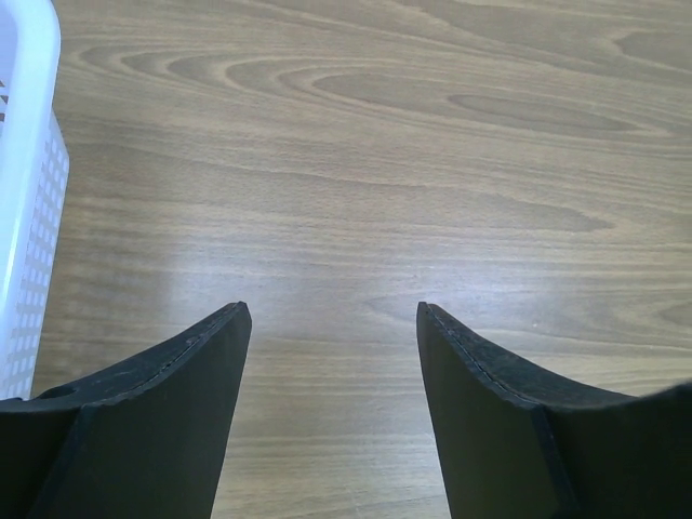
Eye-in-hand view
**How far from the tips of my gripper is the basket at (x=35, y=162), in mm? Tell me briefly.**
From the fingertips, the distance to the basket at (x=35, y=162) comes to 116 millimeters.

